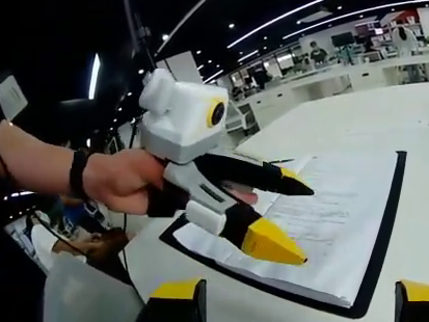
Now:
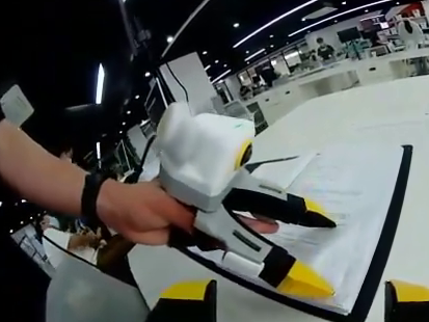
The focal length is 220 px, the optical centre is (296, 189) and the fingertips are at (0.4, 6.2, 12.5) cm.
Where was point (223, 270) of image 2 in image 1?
[212, 260]
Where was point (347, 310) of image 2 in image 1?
[349, 303]
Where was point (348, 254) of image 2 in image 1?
[347, 251]
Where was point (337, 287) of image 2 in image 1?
[337, 280]
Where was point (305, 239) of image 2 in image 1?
[307, 236]
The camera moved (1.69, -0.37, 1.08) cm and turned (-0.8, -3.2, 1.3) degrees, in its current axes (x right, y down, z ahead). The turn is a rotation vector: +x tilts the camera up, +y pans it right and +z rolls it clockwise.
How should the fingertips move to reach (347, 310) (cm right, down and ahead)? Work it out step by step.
Match in image 1: (349, 303)
Lens distortion: large, but it mostly cancels out here
Without the rotation = (349, 303) rotated by (0.8, 3.2, -1.3) degrees = (364, 299)
Parallax in x = 364 - 347 = 17 px
Pixels from centre = 364 - 296 = 68 px
Depth = (focal length * move right - pixels from centre * move ahead) / parallax = (220 * 1.69 - 68 * 1.08) / 17 = (371.8 - 73.44) / 17 = 298.36 / 17 = 17.6 cm
Right of the camera: about 4.7 cm
Down from the camera: about 11.0 cm
Offset = (right, down, depth) - fingertips = (4.7, 11.0, 17.6) - (0.4, 6.2, 12.5) = (4.3, 4.8, 5.1) cm
Between the fingers? no
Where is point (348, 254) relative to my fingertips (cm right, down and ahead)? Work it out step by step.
Match in image 1: (347, 251)
Lens distortion: too large to triangulate
Depth: about 21.4 cm
Right of the camera: about 5.3 cm
Down from the camera: about 6.6 cm
Offset = (right, down, depth) - fingertips = (5.3, 6.6, 21.4) - (0.4, 6.2, 12.5) = (4.9, 0.4, 8.9) cm
Between the fingers? no
